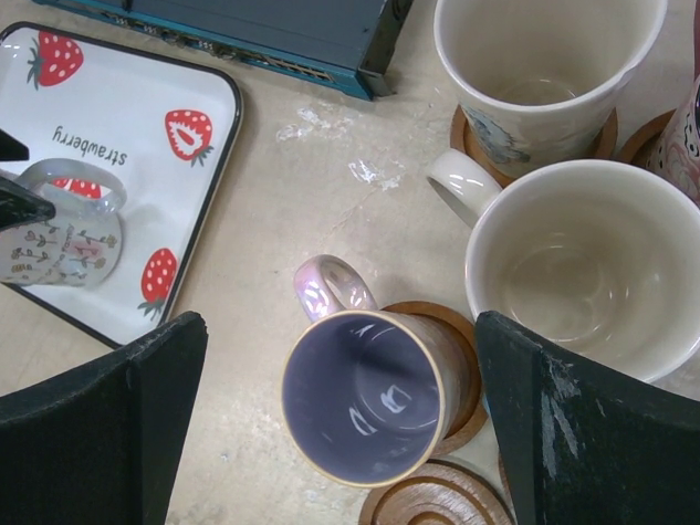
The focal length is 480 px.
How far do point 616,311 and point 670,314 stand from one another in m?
0.09

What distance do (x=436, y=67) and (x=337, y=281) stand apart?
201 mm

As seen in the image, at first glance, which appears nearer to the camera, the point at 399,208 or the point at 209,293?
the point at 399,208

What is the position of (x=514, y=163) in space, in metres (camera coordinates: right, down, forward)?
(0.098, -0.059, 0.288)

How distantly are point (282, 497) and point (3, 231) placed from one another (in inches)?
11.43

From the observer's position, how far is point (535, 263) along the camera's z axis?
322 mm

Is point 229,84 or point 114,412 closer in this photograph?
point 114,412

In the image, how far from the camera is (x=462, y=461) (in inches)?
13.09

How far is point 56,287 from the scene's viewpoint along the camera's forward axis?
47.3 cm

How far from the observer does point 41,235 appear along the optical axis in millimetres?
379

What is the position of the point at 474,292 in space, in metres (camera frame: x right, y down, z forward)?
(0.053, 0.013, 0.206)

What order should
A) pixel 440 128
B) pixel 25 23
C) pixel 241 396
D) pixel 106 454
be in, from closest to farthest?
pixel 106 454
pixel 440 128
pixel 241 396
pixel 25 23

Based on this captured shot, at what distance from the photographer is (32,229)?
37.0cm

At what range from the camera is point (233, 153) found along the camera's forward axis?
0.43 m

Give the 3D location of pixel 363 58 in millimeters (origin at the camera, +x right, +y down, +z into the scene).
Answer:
(9, -147, 348)

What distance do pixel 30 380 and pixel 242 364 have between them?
250 mm

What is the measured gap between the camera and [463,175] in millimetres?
224

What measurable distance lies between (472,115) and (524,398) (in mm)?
172

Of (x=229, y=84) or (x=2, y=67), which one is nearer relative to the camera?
(x=229, y=84)

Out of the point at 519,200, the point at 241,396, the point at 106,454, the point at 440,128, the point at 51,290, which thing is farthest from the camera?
the point at 51,290

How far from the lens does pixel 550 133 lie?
0.753 ft

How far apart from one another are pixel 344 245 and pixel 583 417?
0.998ft

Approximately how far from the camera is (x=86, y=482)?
8.0cm
